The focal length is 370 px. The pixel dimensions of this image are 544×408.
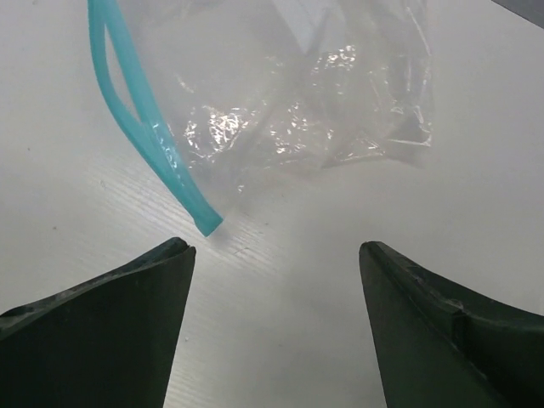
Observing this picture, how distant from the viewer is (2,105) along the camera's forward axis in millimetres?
296

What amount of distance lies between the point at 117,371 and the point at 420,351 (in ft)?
0.234

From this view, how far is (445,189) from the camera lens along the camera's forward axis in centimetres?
31.6

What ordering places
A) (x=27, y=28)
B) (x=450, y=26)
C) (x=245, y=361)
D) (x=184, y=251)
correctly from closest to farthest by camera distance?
(x=184, y=251) → (x=245, y=361) → (x=27, y=28) → (x=450, y=26)

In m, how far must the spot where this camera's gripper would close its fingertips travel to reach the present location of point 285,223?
0.151

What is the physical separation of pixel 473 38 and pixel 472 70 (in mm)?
35

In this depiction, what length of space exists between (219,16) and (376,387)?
1.110 ft

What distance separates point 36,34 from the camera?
309 millimetres

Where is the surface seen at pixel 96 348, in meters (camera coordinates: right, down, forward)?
(-0.036, 0.029, 0.075)

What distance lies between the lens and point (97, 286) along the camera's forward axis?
9.3cm

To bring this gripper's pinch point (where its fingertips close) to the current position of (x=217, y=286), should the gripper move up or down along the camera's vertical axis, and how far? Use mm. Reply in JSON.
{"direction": "down", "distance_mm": 46}

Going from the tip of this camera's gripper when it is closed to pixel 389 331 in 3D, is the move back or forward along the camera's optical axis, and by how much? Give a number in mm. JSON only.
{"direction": "back", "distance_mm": 39}

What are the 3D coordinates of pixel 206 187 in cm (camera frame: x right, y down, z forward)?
(-5.3, -1.3, 29.9)

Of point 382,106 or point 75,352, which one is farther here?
point 382,106

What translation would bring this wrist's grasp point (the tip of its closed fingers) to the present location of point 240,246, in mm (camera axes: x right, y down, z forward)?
(-26, 16, 144)

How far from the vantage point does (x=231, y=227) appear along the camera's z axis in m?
0.296

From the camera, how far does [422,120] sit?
328 mm

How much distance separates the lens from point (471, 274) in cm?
30.1

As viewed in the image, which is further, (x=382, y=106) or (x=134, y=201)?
(x=382, y=106)

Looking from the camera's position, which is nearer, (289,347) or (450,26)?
(289,347)

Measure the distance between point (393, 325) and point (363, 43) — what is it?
300 mm

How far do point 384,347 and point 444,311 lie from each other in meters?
0.046

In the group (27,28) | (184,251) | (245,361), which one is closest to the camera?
(184,251)

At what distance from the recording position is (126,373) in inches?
3.51

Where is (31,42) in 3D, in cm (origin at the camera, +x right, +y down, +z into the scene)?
(-20.1, -13.4, 30.7)

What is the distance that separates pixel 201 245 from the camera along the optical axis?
29.1cm
